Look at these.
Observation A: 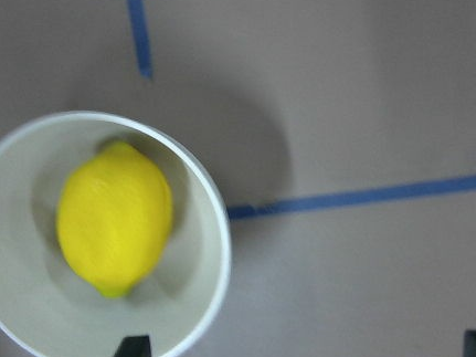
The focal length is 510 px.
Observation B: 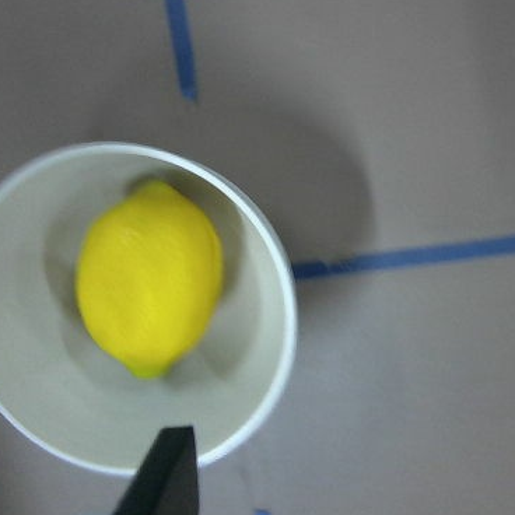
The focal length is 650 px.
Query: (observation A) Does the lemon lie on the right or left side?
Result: left
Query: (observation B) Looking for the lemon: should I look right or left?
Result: left
